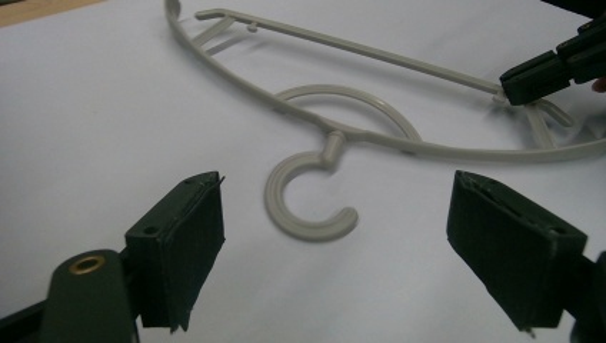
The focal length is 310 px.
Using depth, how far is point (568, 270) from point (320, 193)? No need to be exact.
0.15 m
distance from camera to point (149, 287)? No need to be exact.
0.07 m
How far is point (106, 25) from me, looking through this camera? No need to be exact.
0.31 m
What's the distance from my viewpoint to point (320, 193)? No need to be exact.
0.21 m
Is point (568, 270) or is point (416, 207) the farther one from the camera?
Point (416, 207)
